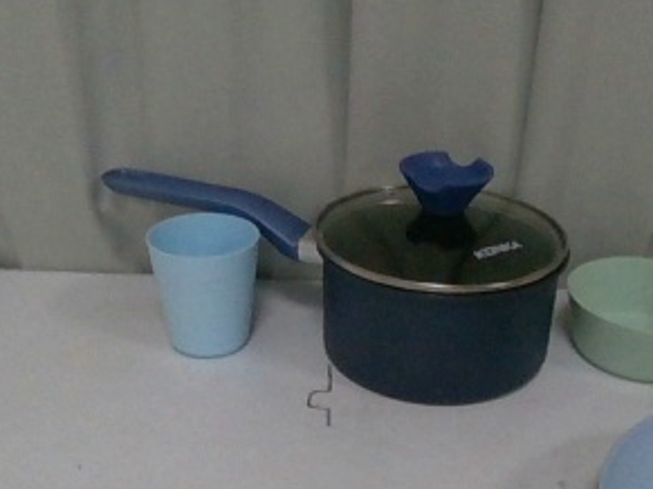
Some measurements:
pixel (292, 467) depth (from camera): 51.3 centimeters
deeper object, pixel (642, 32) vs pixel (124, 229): pixel (124, 229)
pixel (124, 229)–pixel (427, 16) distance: 28.2 centimeters
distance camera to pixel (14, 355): 62.3 centimeters
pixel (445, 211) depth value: 58.6 centimeters
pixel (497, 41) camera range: 62.4 centimeters
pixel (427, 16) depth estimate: 61.6 centimeters
